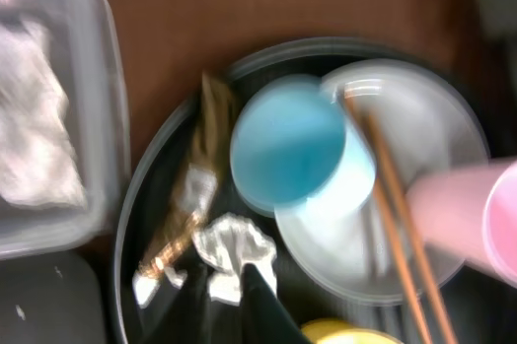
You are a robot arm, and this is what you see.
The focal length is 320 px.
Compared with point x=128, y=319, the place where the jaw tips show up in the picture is higher.
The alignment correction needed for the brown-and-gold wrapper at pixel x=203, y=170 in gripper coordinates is 0.02 meters to the left and 0.03 meters down.
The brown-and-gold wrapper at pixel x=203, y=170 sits 0.14 meters from the gripper's fingertips.
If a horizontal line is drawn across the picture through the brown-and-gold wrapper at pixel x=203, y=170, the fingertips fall below it.
